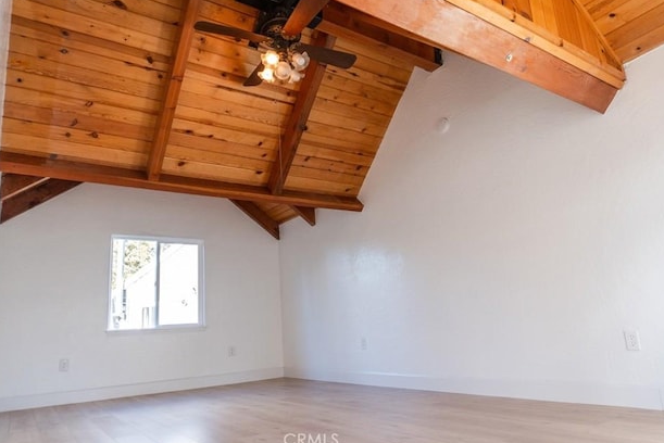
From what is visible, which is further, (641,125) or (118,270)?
(118,270)

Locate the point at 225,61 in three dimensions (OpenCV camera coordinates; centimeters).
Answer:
(-88, -132, 356)

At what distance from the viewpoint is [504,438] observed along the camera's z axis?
224 cm

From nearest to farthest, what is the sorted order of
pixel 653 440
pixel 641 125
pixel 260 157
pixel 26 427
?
pixel 653 440 → pixel 641 125 → pixel 26 427 → pixel 260 157

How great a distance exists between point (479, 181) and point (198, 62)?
8.27ft

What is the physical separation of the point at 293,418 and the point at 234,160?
7.96 feet

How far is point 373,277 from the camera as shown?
4.59 m

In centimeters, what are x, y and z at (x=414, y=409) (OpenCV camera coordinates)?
(59, 135, 312)

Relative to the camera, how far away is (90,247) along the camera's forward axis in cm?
478

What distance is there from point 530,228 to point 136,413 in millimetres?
3519

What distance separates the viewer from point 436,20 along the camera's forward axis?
78.4 inches

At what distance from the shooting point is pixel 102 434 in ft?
9.51

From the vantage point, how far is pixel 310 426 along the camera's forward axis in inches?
110

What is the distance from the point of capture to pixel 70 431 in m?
3.06

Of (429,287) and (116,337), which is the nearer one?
(429,287)

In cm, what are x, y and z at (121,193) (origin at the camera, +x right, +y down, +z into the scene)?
(-250, -33, 510)

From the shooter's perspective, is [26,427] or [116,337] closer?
[26,427]

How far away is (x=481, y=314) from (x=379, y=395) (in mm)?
1138

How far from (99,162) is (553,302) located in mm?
3782

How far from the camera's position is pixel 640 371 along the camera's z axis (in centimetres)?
265

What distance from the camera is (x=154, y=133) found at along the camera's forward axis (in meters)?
3.69

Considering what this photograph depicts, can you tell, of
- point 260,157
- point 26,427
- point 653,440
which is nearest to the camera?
point 653,440

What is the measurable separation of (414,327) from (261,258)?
8.65 ft
